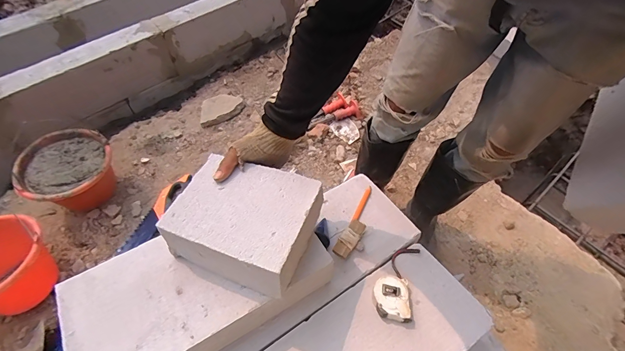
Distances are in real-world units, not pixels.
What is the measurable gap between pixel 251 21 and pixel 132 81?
56.9cm

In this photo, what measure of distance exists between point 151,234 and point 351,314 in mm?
701

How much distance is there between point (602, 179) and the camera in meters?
0.568

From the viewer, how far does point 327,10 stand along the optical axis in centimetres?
39.1

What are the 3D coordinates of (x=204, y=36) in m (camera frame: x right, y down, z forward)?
(-0.438, -0.564, 1.371)

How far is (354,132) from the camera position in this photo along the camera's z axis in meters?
1.284

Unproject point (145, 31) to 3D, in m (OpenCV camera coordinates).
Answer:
(-0.615, -0.529, 1.243)

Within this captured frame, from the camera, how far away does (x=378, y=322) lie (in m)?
0.606

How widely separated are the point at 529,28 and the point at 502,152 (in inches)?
9.02

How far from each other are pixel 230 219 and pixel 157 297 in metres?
0.175

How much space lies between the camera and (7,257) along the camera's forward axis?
869mm

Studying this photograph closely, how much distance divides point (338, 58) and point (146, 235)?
33.41 inches

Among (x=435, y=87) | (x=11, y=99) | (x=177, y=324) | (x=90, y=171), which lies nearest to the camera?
(x=177, y=324)

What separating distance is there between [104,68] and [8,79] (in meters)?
0.266

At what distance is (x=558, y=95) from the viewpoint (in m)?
0.568

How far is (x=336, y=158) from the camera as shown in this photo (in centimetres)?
122.3

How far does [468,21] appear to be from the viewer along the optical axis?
0.564m

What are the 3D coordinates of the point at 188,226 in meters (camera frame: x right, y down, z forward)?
(-0.182, 0.075, 0.497)

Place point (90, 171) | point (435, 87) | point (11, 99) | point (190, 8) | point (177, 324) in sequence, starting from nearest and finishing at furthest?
point (177, 324) < point (435, 87) < point (90, 171) < point (11, 99) < point (190, 8)

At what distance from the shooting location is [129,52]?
1197mm

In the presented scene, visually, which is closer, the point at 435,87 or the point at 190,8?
the point at 435,87

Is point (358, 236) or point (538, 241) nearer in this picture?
point (358, 236)

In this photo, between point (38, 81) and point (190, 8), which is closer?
point (38, 81)
